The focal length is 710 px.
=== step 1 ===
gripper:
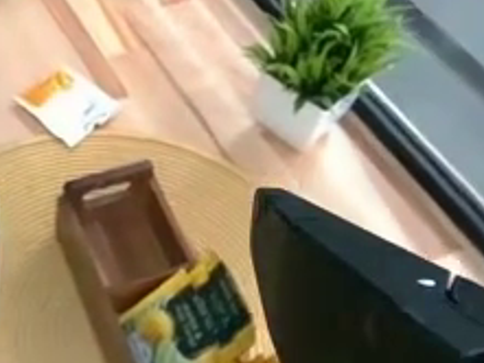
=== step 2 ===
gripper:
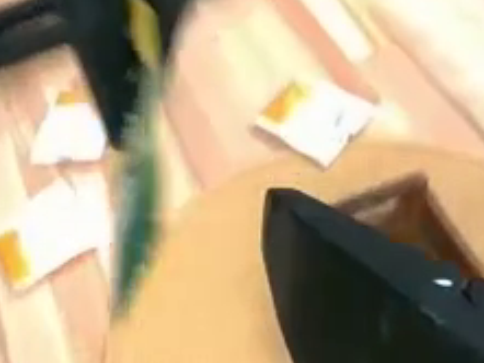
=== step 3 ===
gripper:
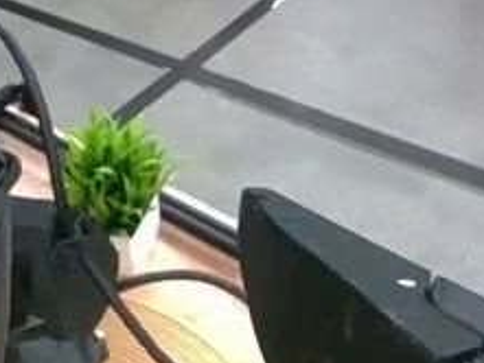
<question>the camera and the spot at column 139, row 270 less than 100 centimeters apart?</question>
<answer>yes</answer>
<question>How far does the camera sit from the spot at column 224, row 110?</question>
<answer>around 223.9 centimeters</answer>
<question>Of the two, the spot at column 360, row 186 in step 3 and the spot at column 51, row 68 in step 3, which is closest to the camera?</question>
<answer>the spot at column 360, row 186 in step 3</answer>
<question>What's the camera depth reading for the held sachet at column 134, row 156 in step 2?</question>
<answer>around 18.8 centimeters</answer>
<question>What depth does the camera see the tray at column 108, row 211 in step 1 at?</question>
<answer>around 53.5 centimeters</answer>
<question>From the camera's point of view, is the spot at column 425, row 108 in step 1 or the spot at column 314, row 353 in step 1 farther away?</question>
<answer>the spot at column 425, row 108 in step 1</answer>
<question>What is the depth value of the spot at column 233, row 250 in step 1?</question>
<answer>around 58.2 centimeters</answer>
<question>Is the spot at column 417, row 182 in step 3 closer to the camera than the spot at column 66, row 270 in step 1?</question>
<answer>no</answer>
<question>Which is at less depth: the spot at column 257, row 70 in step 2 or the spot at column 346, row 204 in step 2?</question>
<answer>the spot at column 346, row 204 in step 2</answer>
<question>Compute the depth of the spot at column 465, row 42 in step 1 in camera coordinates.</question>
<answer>around 216.9 centimeters</answer>
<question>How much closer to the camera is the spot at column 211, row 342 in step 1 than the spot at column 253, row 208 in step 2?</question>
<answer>11.2 centimeters</answer>
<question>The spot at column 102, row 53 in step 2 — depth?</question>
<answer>around 19.1 centimeters</answer>
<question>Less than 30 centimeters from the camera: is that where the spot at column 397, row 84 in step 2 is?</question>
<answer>no</answer>
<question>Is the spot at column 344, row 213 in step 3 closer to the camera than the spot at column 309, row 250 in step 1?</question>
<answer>no</answer>
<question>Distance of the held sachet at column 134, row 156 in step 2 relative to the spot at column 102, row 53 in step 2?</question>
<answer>around 3.0 centimeters</answer>
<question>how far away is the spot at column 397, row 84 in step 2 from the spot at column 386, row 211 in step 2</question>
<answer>around 15.4 centimeters</answer>
